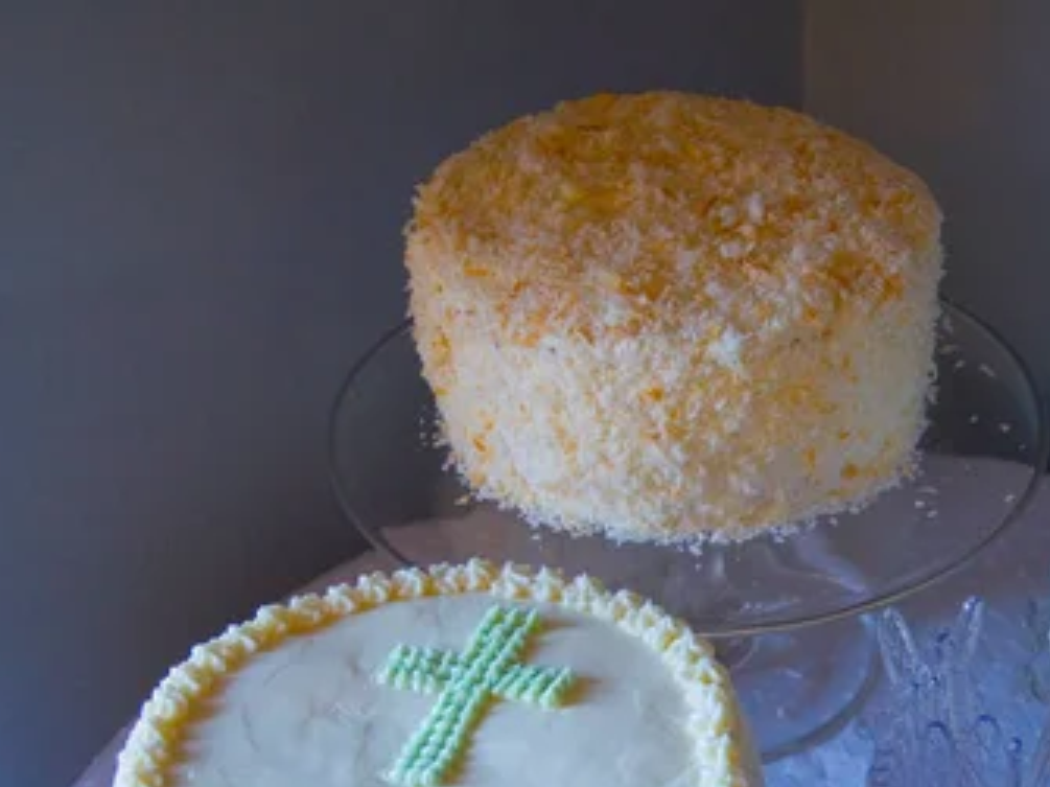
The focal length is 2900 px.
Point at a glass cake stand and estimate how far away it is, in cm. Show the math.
Position in the image: (731, 575)
Edge pixels: (343, 506), (995, 537)
Apparent span = √((995 − 343)² + (537 − 506)²) = 653 px
True span ≈ 27.3 cm
Depth = focal length × true span / apparent span = 2900 × 27.3 / 653 = 121.2 cm
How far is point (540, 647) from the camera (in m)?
1.031
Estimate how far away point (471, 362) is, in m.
1.143
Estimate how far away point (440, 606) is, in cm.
104.8
